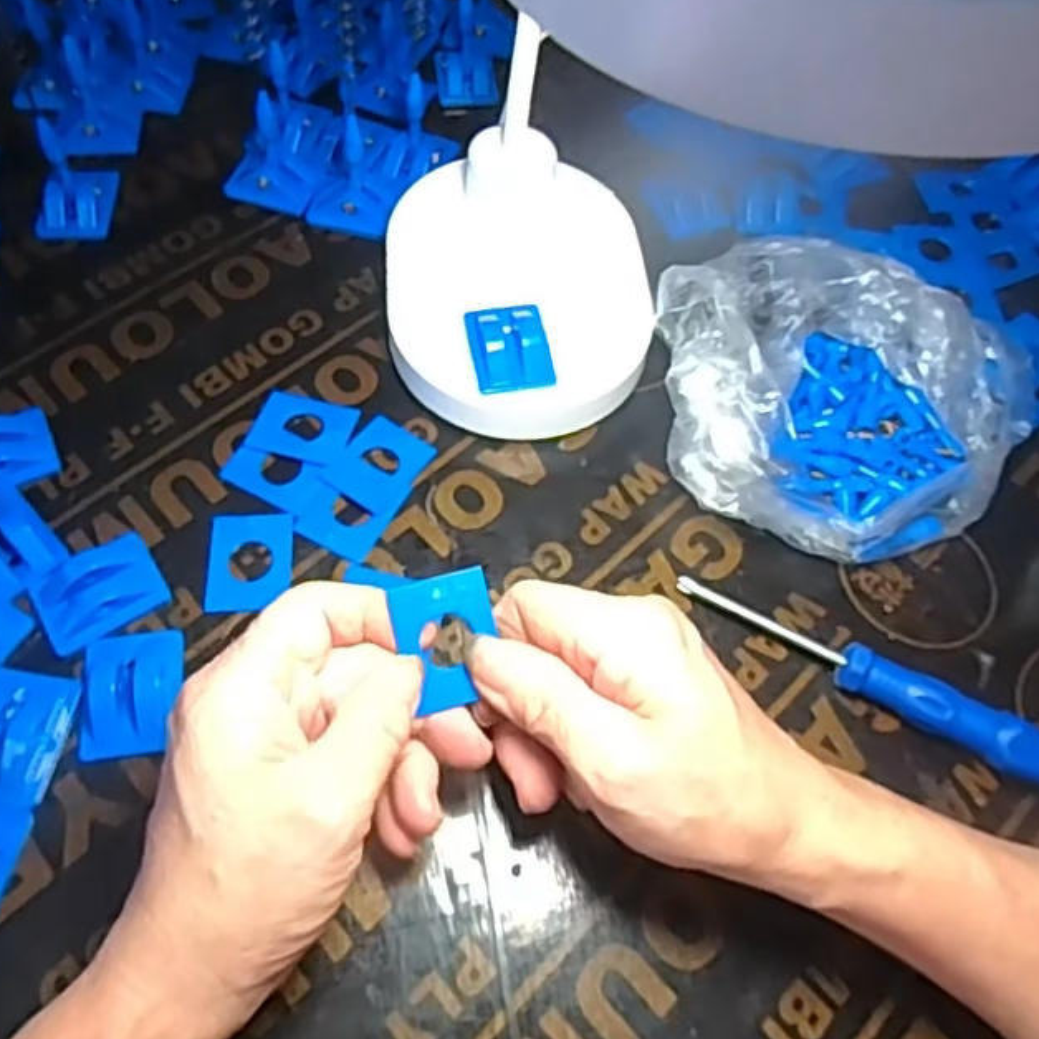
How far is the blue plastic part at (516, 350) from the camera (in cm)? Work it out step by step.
Edges: (502, 307), (518, 392)
Actual size: about 3.7 cm
Size in pixels = sqrt((518 - 502)^2 + (392 - 307)^2) = 86 px
Focal length: about 970 px
Depth = focal length * actual size / size in pixels = 970 * 3.7 / 86 = 41.7 cm
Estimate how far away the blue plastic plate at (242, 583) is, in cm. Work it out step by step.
Edges: (248, 514), (248, 612)
Actual size: about 3.8 cm
Size in pixels = 612 - 514 = 98 px
Depth = focal length * actual size / size in pixels = 970 * 3.8 / 98 = 37.6 cm
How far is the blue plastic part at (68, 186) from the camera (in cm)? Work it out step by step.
Edges: (44, 114), (44, 240)
Actual size: about 6.0 cm
Size in pixels = 240 - 114 = 126 px
Depth = focal length * actual size / size in pixels = 970 * 6.0 / 126 = 46.2 cm
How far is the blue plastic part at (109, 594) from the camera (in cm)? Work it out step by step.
Edges: (41, 622), (154, 561)
Actual size: about 4.9 cm
Size in pixels = sqrt((154 - 41)^2 + (622 - 561)^2) = 128 px
Depth = focal length * actual size / size in pixels = 970 * 4.9 / 128 = 37.1 cm
